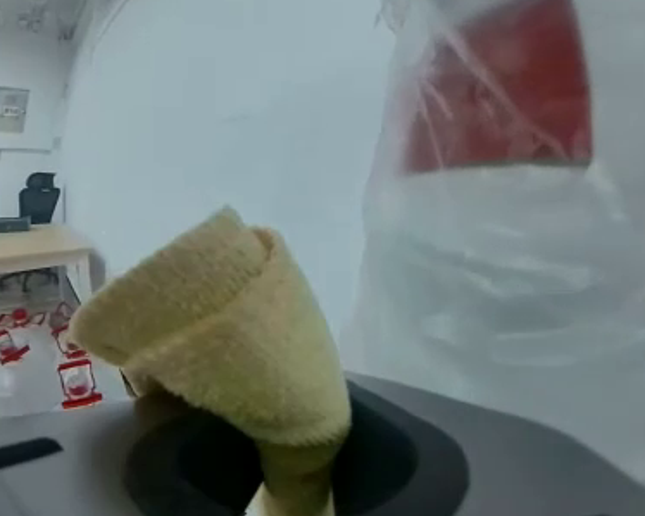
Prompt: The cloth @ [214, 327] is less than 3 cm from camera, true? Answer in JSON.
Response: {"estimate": false}

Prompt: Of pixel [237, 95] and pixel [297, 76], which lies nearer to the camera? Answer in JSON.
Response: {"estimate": "pixel [297, 76]"}

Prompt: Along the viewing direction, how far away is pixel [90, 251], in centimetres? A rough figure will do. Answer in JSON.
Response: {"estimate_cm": 94}

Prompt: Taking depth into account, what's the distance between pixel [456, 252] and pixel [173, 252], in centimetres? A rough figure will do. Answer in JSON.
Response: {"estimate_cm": 28}

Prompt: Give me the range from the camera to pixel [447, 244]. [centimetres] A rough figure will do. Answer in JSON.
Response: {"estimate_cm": 27}

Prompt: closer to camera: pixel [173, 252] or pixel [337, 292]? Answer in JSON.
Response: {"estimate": "pixel [173, 252]"}

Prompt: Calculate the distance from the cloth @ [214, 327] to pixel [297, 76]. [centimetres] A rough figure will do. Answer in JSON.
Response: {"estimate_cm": 41}

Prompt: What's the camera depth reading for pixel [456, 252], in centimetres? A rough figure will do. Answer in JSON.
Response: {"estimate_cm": 27}

